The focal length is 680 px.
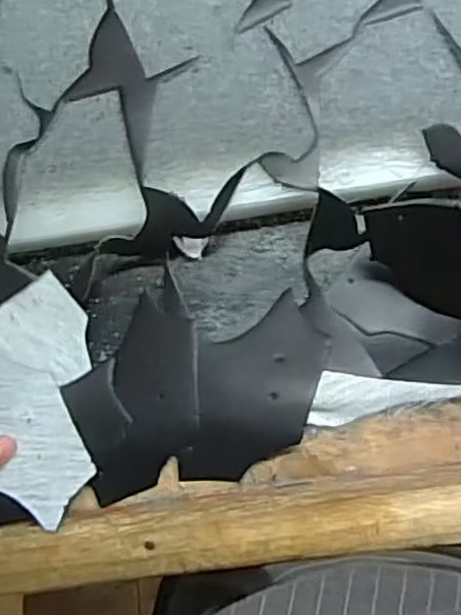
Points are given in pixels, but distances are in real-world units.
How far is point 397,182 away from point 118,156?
0.197 m

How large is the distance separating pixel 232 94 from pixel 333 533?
303 mm

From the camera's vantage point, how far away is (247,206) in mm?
476

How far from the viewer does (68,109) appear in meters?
0.495

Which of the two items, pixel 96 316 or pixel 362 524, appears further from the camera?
pixel 96 316

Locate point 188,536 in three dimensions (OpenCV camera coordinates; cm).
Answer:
(-2.6, 14.3, 42.7)

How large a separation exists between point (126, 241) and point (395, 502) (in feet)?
0.819

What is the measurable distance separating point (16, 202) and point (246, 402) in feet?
0.716

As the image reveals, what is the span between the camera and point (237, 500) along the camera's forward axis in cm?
44.6

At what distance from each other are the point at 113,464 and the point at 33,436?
58mm

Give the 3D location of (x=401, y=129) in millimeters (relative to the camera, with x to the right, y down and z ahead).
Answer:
(117, -122, 471)

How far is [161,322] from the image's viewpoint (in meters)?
0.493

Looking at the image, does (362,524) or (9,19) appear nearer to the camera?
(362,524)

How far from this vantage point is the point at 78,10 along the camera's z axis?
1.649 ft

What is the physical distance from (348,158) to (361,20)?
0.102 metres

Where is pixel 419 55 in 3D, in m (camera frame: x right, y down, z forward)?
(0.131, -0.175, 0.476)

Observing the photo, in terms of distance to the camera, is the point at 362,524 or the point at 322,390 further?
the point at 322,390

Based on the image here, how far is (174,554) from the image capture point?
1.389ft

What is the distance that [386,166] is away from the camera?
1.538 feet

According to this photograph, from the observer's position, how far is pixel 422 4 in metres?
0.480

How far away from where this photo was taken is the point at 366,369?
468mm
